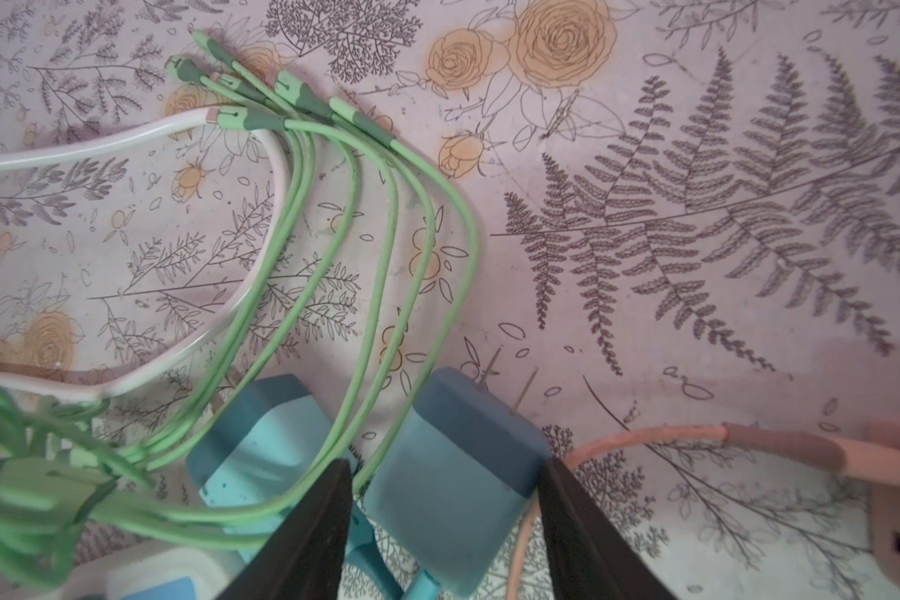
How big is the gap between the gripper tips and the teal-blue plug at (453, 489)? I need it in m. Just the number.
0.005

